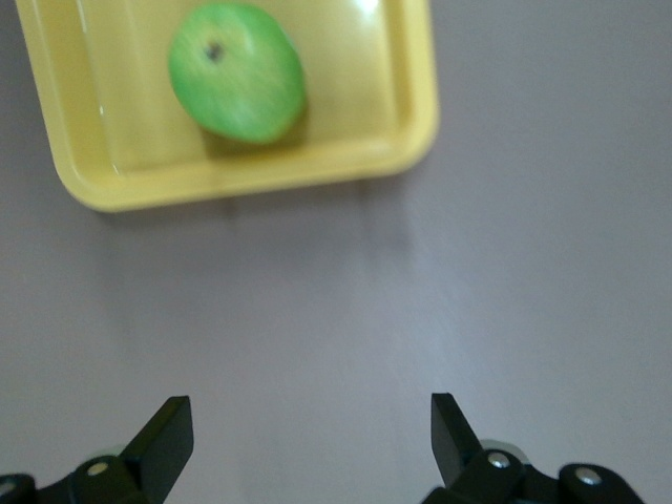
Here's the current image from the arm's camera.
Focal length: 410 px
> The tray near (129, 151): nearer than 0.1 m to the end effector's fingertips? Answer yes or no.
no
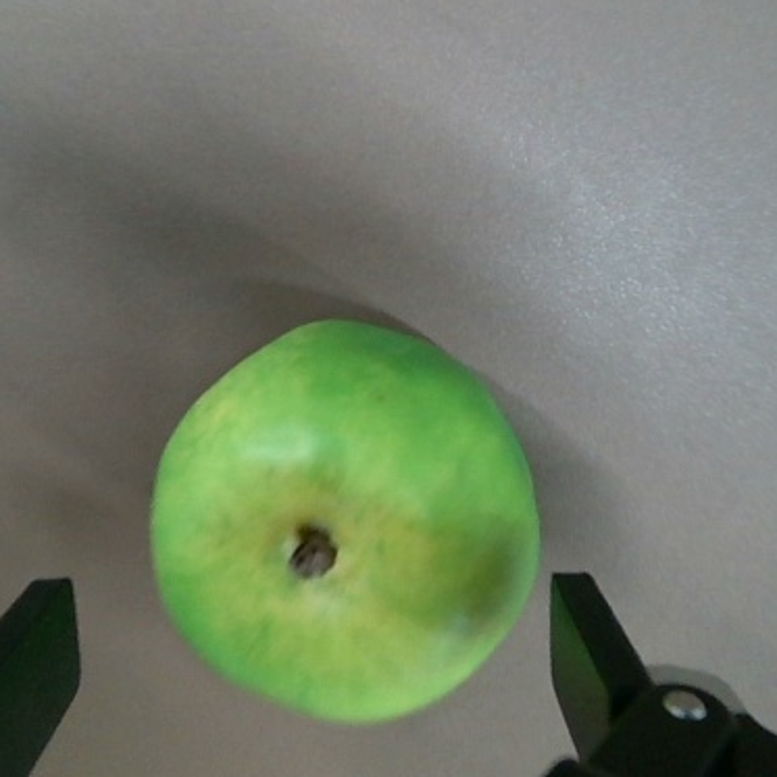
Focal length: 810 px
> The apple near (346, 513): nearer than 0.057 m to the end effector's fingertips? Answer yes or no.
yes
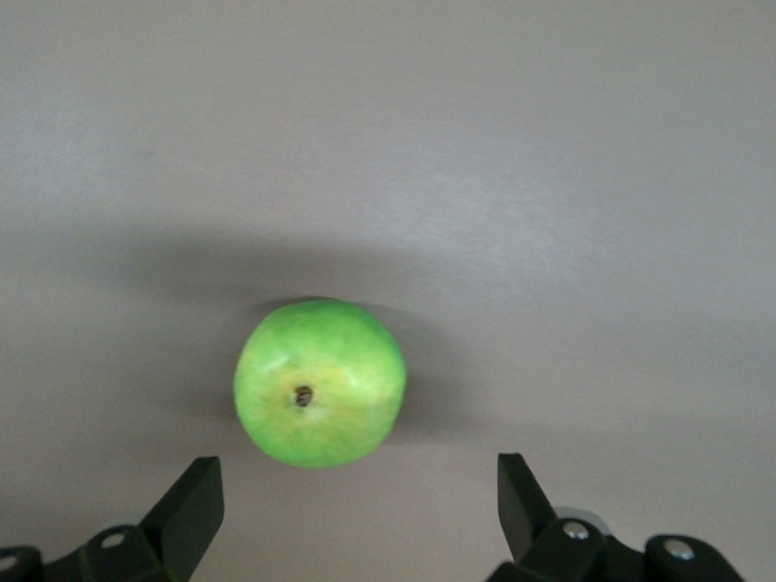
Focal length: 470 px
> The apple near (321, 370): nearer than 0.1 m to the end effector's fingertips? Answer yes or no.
yes
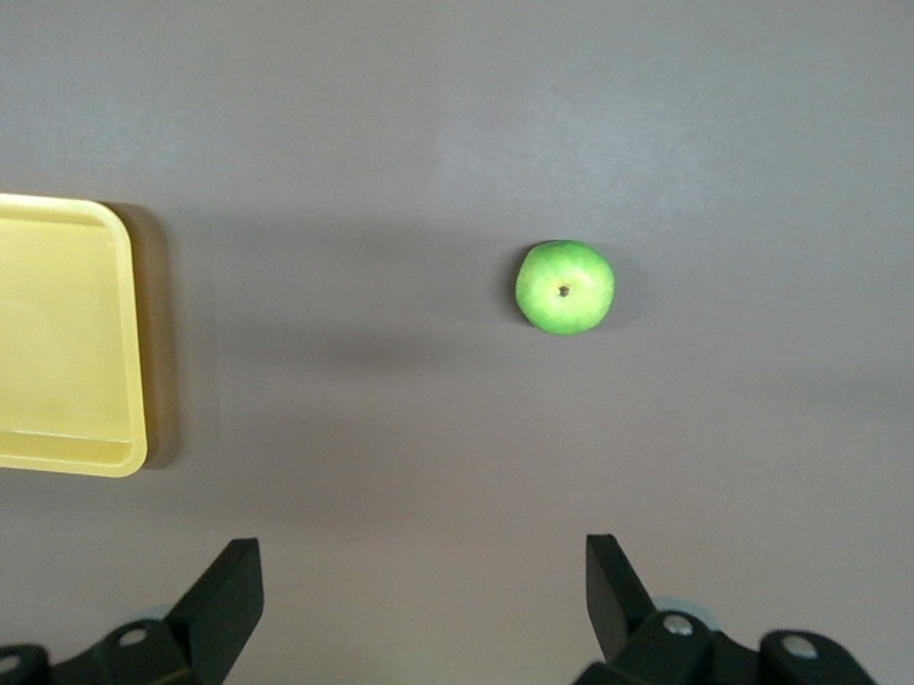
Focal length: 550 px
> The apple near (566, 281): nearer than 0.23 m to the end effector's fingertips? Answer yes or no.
no
